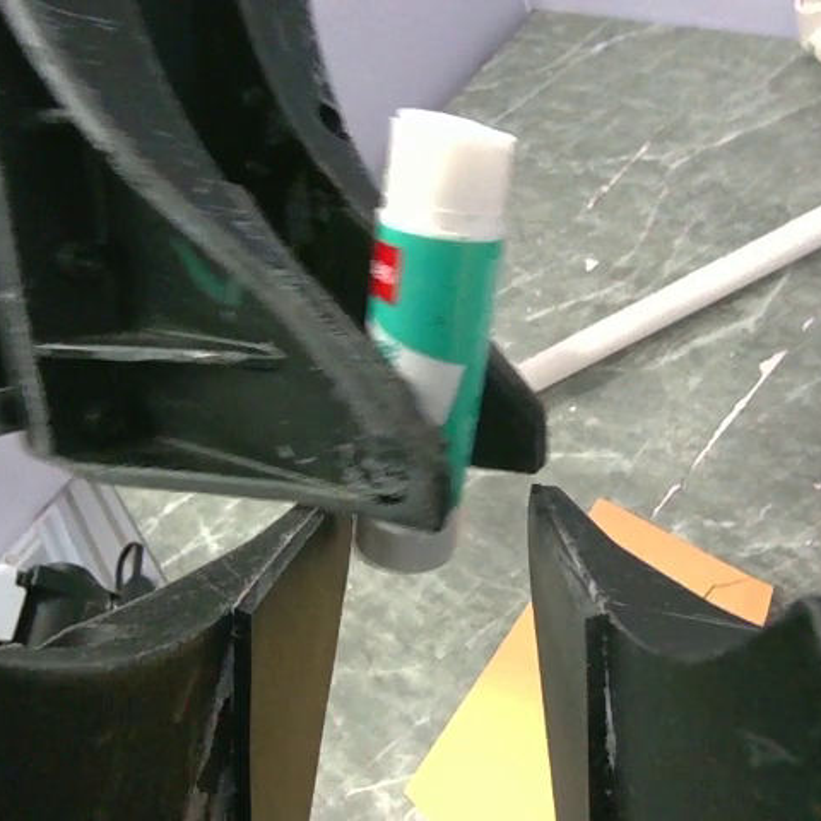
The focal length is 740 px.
<question>Does the extended centerline of the gripper come within 3 cm of the green glue stick @ (x=448, y=154)?</question>
<answer>No.</answer>
<question>How much does the wrist need to advance for the fingertips to be even with the green glue stick @ (x=448, y=154)? Round it. Reply in plain English.</question>
<answer>About 1 cm along the axis.</answer>
